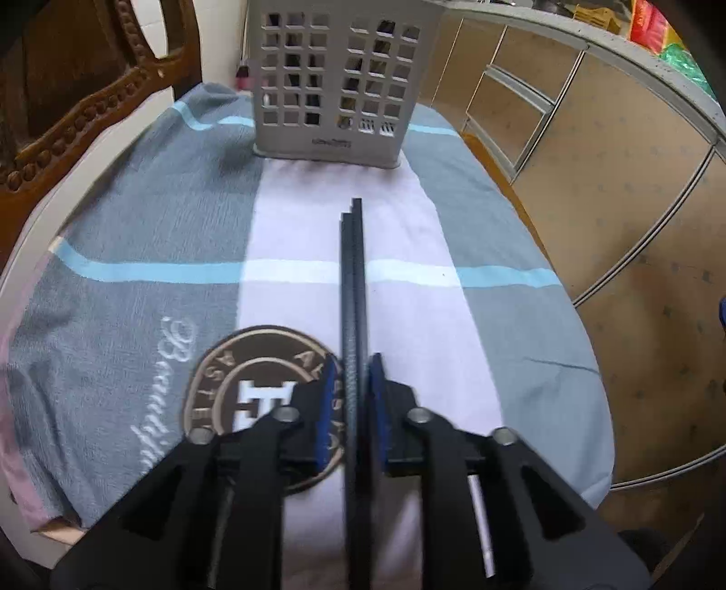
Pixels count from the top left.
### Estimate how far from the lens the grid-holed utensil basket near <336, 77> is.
Its depth is about 15.4 cm.

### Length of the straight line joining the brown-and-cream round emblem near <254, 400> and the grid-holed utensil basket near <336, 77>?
Estimated: 20.8 cm.

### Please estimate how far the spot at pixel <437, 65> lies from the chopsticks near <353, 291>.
It comes to 157.7 cm.

